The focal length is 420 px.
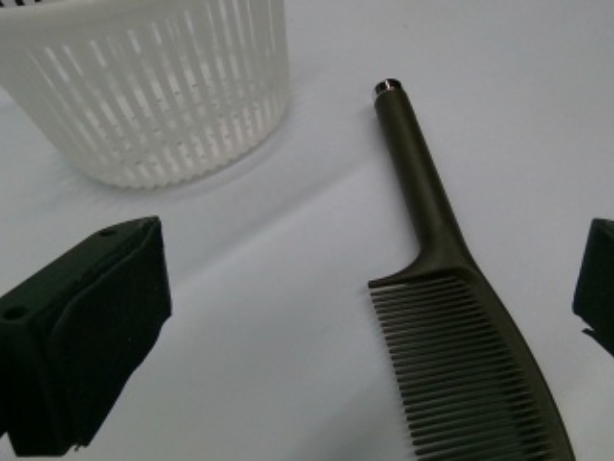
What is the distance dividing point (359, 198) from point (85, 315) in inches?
5.84

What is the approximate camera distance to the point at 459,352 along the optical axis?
0.15 metres

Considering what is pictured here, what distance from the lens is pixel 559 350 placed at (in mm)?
152

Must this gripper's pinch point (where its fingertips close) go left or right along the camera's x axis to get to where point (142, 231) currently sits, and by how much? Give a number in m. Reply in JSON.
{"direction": "left", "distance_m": 0.053}

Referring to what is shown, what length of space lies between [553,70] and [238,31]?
0.668 feet

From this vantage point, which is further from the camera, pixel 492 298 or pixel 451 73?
pixel 451 73

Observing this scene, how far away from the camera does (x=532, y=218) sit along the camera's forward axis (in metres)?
0.19

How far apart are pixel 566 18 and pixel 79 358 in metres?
0.36

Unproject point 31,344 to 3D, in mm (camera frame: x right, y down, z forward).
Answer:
(-37, 16, 60)

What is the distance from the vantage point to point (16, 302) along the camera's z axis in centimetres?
6.4

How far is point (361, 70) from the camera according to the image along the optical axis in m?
0.26

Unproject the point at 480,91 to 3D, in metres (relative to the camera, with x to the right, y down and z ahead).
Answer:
(0.106, -0.085, 0.244)

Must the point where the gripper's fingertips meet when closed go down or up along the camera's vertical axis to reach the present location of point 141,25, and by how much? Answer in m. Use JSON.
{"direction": "up", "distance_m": 0.071}

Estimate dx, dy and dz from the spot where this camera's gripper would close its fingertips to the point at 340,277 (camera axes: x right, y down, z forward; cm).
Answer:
(-0.5, 1.8, 6.7)

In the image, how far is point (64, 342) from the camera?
0.210ft

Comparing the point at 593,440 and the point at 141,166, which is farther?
the point at 141,166

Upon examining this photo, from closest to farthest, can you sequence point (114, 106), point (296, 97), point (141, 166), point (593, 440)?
point (593, 440) < point (114, 106) < point (141, 166) < point (296, 97)

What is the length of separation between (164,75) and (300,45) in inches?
5.64

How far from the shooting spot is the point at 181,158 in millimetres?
199

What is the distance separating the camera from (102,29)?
0.462ft

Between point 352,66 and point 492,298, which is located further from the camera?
point 352,66

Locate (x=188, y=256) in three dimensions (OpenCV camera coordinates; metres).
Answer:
(-0.051, 0.011, 0.188)

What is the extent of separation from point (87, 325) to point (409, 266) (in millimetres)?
127

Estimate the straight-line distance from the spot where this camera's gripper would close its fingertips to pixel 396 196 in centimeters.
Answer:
9.6

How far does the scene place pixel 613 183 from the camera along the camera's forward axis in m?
0.20

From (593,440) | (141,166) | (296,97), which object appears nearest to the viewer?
(593,440)

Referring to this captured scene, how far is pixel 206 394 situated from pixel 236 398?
11mm
